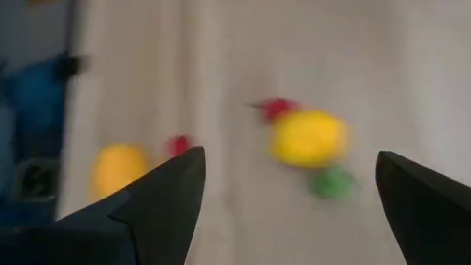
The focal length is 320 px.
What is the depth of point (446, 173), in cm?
27.6
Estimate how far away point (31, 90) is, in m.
0.451
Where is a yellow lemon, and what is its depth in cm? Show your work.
Pixel: (310, 135)
Edges: (273, 139), (346, 139)
Span in the image = 346 − 273 = 73 px
True span ≈ 6.4 cm
Distance = focal length × true span ÷ span in the image = 320 × 6.4 ÷ 73 = 28.1 cm
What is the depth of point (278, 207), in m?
0.309
